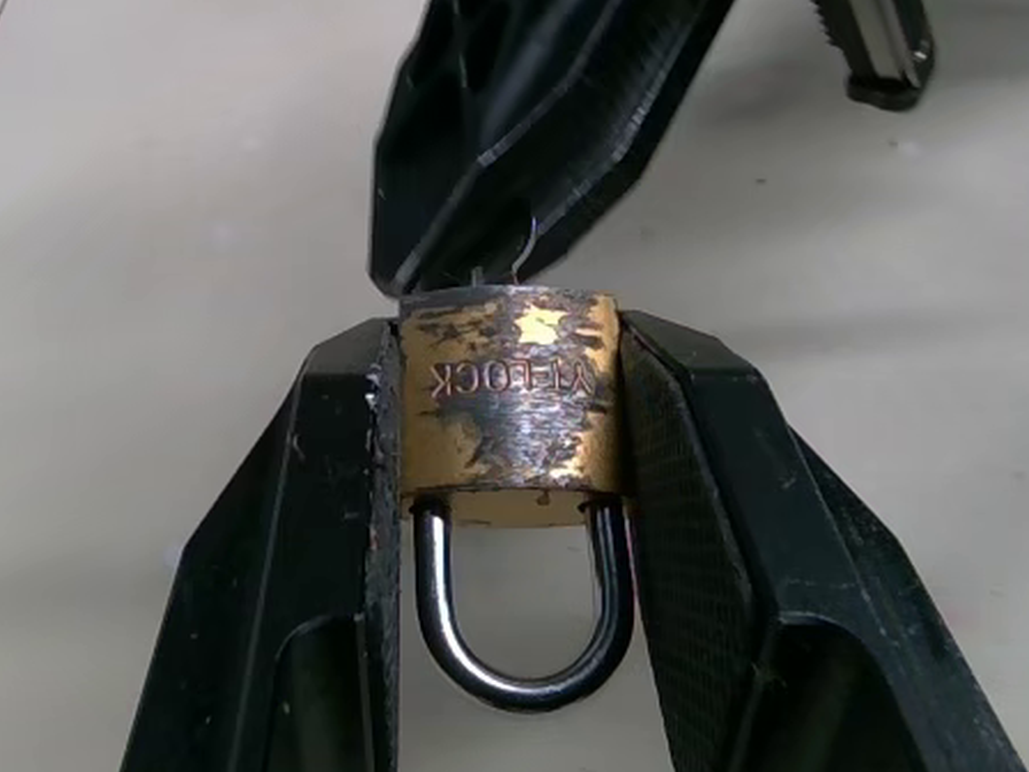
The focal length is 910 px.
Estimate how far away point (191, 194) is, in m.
0.26
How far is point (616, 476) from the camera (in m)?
0.09
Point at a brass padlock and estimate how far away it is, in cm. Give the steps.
Pixel: (508, 419)
Edges: (504, 287), (525, 709)
Apparent size = √((525 − 504)² + (709 − 287)²) = 423 px
True size ≈ 4.1 cm
Distance = focal length × true size ÷ apparent size = 910 × 4.1 ÷ 423 = 8.8 cm
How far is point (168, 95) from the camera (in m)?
0.29
